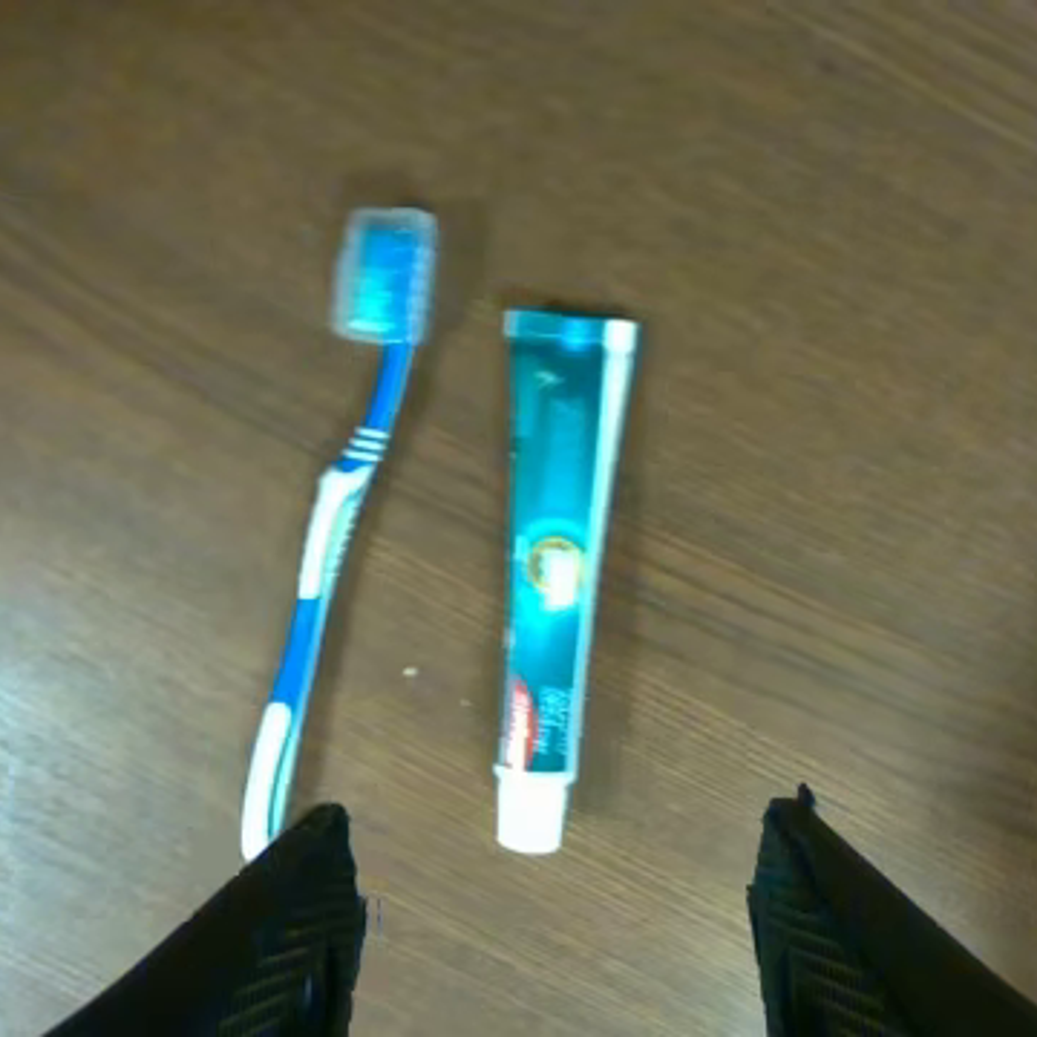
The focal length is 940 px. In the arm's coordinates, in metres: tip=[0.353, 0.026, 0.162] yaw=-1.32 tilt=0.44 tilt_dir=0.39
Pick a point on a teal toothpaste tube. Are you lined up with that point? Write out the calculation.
Teal toothpaste tube: pixel (563, 548)
Going straight down, the gripper lands at: (601, 629)
Error right in the picture ≈ -0.011 m
Error up in the picture ≈ 0.023 m
Picture right, in the arm's axes = (cos(yaw), sin(yaw)) = (cos(-1.32), sin(-1.32)) = (0.248, -0.969)
Picture up, in the arm's axes = (-sin(yaw), cos(yaw)) = (0.969, 0.248)
Move = error right · picture right + error up · picture up = -0.011 · (0.248, -0.969) + 0.023 · (0.969, 0.248) = (0.020, 0.016) m
Target = tip + move = (0.353, 0.026) + (0.020, 0.016) = (0.373, 0.042) m
Length of the move = √(0.020² + 0.016²) = 0.026 m
Lined up (within 0.02 m)? 0.026 ≥ 0.02, so no
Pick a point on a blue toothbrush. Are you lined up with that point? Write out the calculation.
Blue toothbrush: pixel (347, 519)
Going straight down, the gripper lands at: (601, 629)
Error right in the picture ≈ -0.072 m
Error up in the picture ≈ 0.031 m
Picture right, in the arm's axes = (cos(yaw), sin(yaw)) = (cos(-1.32), sin(-1.32)) = (0.248, -0.969)
Picture up, in the arm's axes = (-sin(yaw), cos(yaw)) = (0.969, 0.248)
Move = error right · picture right + error up · picture up = -0.072 · (0.248, -0.969) + 0.031 · (0.969, 0.248) = (0.012, 0.077) m
Target = tip + move = (0.353, 0.026) + (0.012, 0.077) = (0.365, 0.103) m
Length of the move = √(0.012² + 0.077²) = 0.078 m
Lined up (within 0.02 m)? 0.078 ≥ 0.02, so no
